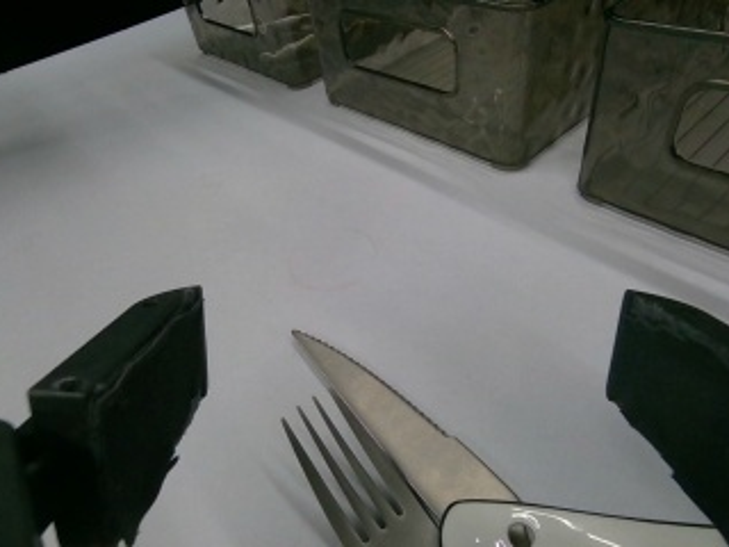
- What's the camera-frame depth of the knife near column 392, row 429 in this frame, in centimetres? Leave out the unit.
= 15.6
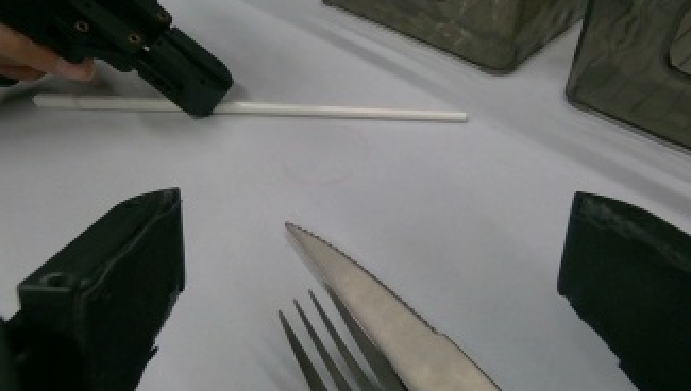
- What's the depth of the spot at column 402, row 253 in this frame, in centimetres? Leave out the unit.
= 17.0
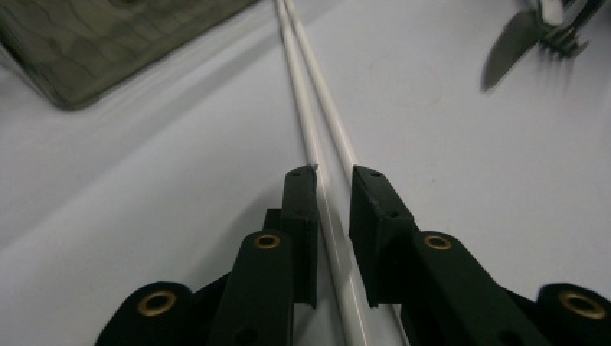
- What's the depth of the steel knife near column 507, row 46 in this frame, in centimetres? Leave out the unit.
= 19.1
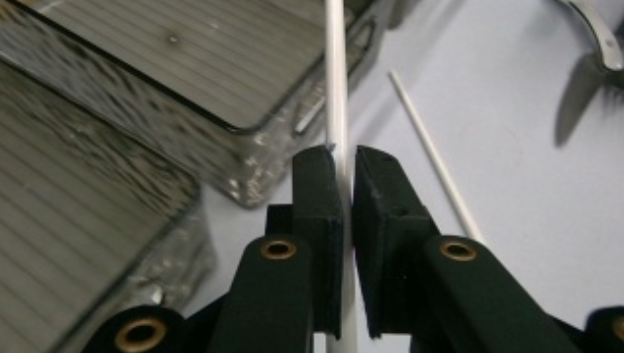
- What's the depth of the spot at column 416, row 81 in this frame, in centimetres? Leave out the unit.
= 29.5
